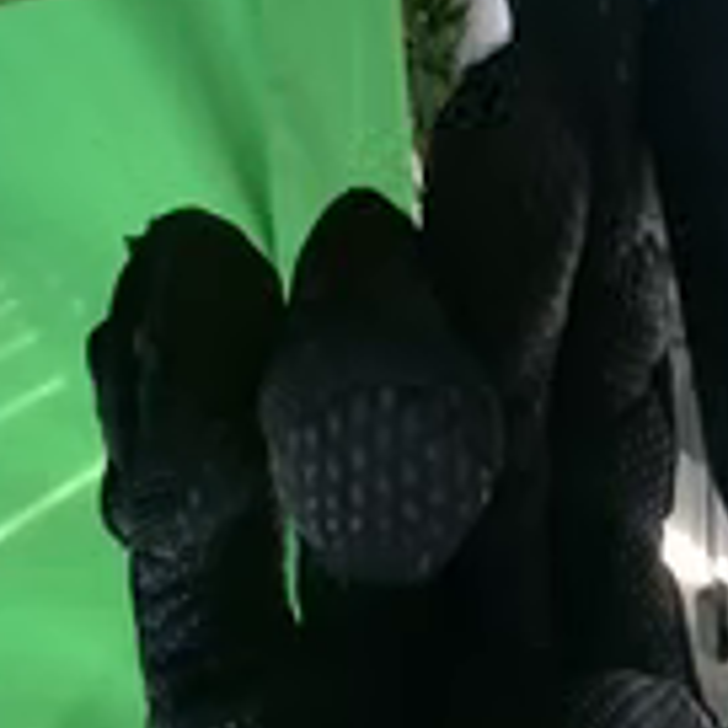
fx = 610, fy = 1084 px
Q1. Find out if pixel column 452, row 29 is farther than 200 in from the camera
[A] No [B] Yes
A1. A

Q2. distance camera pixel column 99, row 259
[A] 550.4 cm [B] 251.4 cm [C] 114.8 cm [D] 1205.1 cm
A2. C

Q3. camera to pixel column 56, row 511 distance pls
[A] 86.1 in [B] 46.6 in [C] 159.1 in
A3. B

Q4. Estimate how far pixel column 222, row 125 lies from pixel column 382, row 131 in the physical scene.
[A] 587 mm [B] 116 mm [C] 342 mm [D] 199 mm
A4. C

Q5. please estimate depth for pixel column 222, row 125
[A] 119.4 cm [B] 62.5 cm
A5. A

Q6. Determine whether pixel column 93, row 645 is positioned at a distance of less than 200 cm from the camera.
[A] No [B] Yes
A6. B

